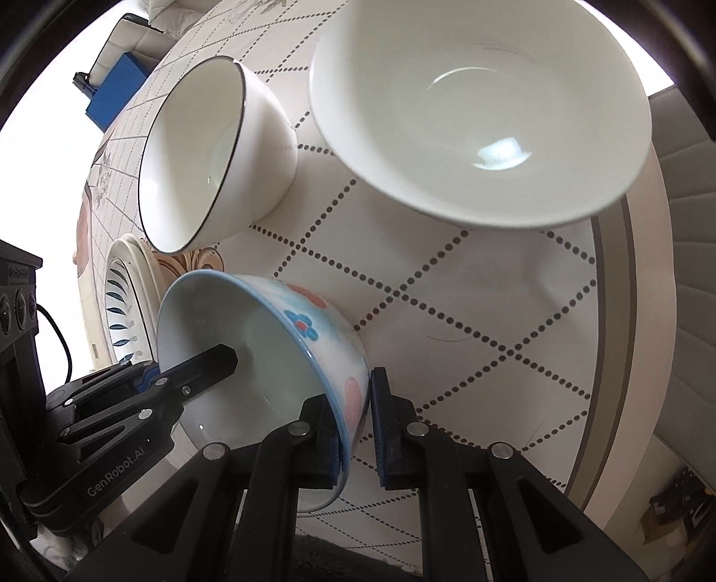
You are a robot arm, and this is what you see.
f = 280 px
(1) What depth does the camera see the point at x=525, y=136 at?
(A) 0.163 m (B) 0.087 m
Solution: B
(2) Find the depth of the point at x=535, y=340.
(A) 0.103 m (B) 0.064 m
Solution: A
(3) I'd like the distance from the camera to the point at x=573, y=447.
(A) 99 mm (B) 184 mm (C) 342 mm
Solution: A
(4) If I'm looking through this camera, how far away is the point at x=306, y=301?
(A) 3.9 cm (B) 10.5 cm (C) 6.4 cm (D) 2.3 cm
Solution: B
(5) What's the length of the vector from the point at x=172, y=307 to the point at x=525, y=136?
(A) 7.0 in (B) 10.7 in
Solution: A
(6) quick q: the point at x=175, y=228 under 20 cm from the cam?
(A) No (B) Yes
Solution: B
